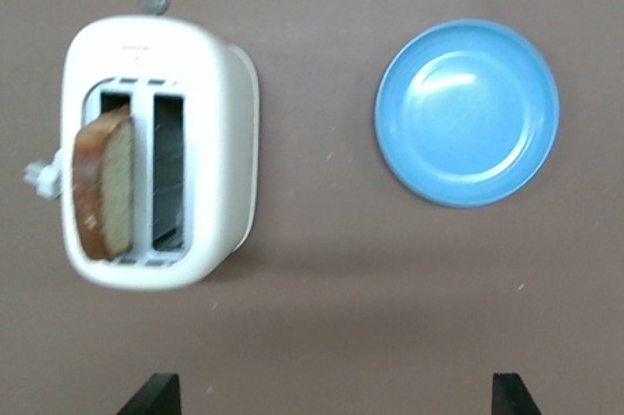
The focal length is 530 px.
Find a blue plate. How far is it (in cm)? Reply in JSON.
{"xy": [466, 116], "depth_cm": 58.7}
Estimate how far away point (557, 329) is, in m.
0.628
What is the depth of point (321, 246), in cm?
59.9
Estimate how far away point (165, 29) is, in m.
0.411
